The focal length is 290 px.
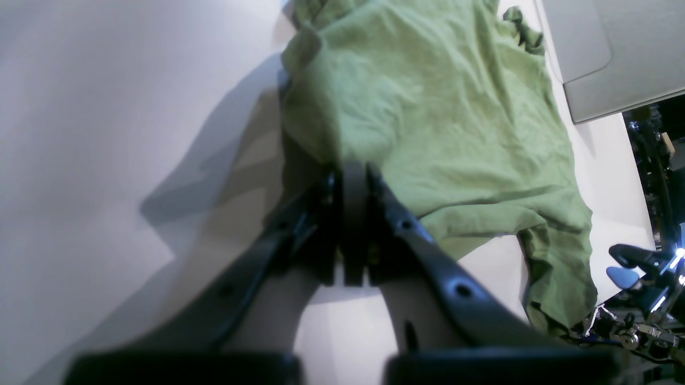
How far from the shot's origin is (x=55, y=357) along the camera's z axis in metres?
0.102

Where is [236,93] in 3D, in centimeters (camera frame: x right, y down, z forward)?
(-6.3, -5.7, 16.4)

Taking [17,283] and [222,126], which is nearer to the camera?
[17,283]

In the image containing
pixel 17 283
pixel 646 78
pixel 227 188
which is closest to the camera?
pixel 17 283

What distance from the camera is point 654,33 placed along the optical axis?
0.570 metres

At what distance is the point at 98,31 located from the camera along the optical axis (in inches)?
5.12

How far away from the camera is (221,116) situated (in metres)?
0.156

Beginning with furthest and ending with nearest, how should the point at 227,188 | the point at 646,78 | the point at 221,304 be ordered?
the point at 646,78
the point at 227,188
the point at 221,304

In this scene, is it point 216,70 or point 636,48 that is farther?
point 636,48

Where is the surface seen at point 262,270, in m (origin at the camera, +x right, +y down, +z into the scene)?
(-0.020, 0.017, 0.068)

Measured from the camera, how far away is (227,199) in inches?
5.85

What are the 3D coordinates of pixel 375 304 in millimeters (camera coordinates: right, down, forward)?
(18, 71, 189)

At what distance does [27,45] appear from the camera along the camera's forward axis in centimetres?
11.4

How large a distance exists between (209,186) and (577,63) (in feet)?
2.800

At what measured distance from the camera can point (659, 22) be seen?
0.564 metres

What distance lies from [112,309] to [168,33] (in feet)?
0.436

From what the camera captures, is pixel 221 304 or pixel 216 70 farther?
pixel 216 70

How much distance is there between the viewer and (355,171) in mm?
112

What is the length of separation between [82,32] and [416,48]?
0.219m

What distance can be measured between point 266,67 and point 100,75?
8.3 cm

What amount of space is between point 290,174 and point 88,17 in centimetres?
11.6

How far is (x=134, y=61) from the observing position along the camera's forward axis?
13.6 centimetres
